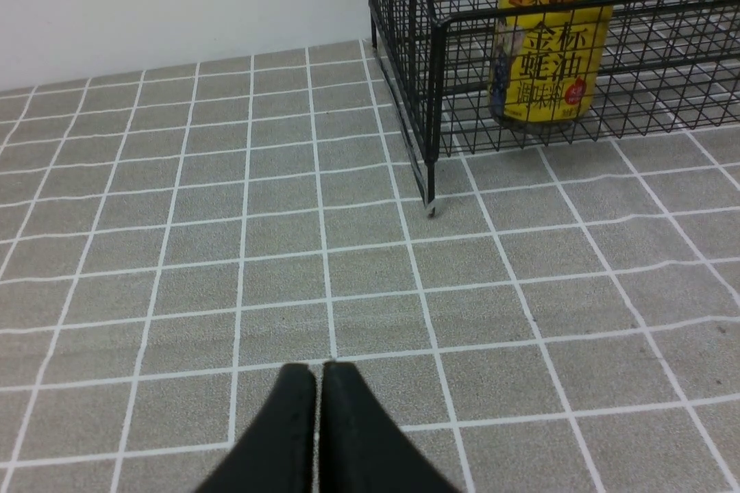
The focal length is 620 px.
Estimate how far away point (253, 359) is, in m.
0.300
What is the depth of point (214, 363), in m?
0.300
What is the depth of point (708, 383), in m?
0.269
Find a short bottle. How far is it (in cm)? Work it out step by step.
Pixel: (549, 68)
Opposite edges: (493, 59), (597, 71)
Apparent span = √((597 - 493)² + (71 - 59)²) = 105 px
True span ≈ 6.2 cm
Depth = focal length · true span / apparent span = 620 · 6.2 / 105 = 36.6 cm
